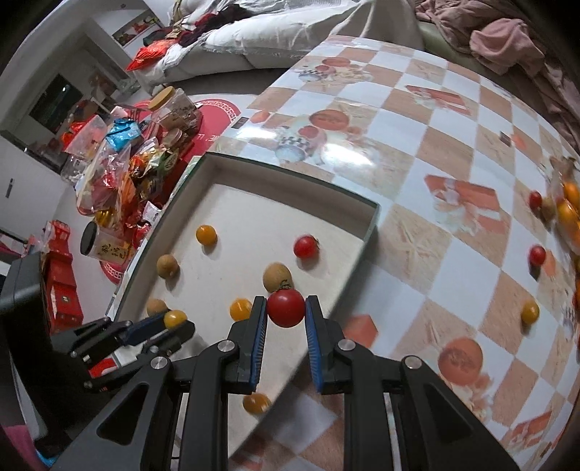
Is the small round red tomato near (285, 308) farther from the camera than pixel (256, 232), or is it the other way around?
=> Pixel (256, 232) is the farther one.
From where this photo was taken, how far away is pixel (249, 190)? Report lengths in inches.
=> It's 9.5 in away.
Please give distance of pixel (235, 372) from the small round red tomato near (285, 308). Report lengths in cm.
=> roughly 4.7 cm
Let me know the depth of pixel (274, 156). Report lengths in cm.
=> 24.9 cm from the camera.
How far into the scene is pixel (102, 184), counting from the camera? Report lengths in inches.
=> Its depth is about 20.1 in.
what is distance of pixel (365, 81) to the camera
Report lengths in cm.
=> The camera is 25.0 cm from pixel (365, 81).
